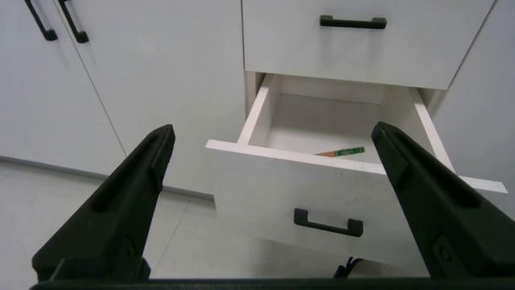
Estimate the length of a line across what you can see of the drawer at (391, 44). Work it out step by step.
Real size ≈ 36.9 cm
Edge pixels: (245, 44), (470, 44)
Apparent size = 470 − 245 = 225 px
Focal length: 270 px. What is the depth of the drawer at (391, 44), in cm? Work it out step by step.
Distance from the camera = focal length × real size / apparent size = 270 × 36.9 / 225 = 44.3 cm
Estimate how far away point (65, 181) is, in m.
0.98
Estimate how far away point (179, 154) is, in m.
0.73
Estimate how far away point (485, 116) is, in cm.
48.4
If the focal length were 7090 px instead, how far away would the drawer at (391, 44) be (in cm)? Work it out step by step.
Distance from the camera = focal length × real size / apparent size = 7090 × 36.9 / 225 = 1162.8 cm
